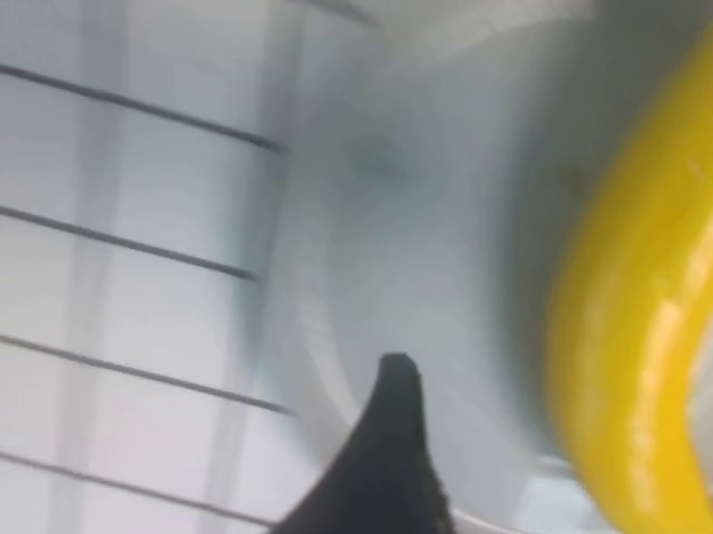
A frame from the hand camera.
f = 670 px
Question: depth of point x=149, y=125
Answer: 19.7 cm

Question: Camera-to-plate seen at x=446, y=221 range?
Answer: 20.6 cm

Question: Tell me which of point x=673, y=191 and point x=71, y=471 sits nearer to the lens.
Answer: point x=673, y=191

Question: Distance of the plate seen at x=446, y=221 relative to point x=80, y=328?
Answer: 12.0 cm

